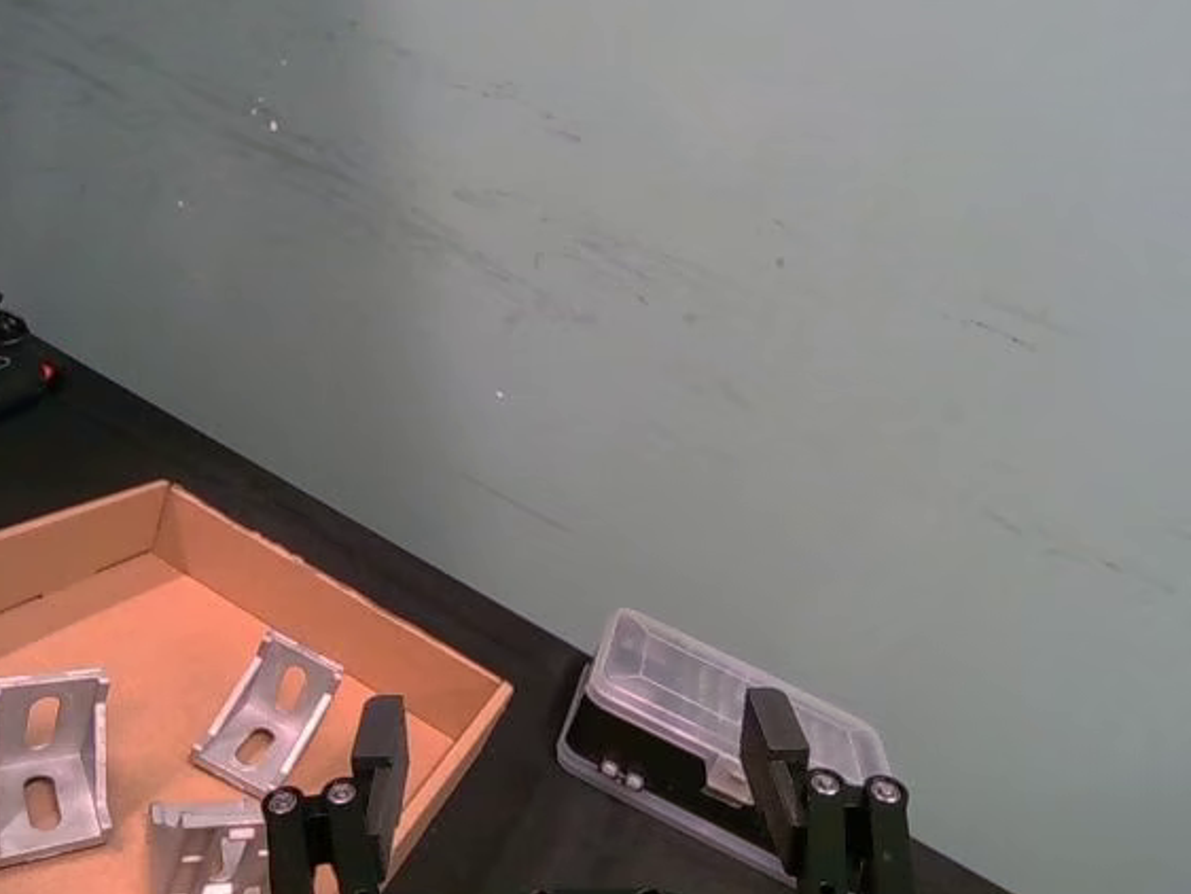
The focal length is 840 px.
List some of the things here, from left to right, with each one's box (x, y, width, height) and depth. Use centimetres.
- silver metal bracket: [191, 631, 152, 166], 33.0 cm
- clear plastic box: [557, 610, 333, 269], 39.6 cm

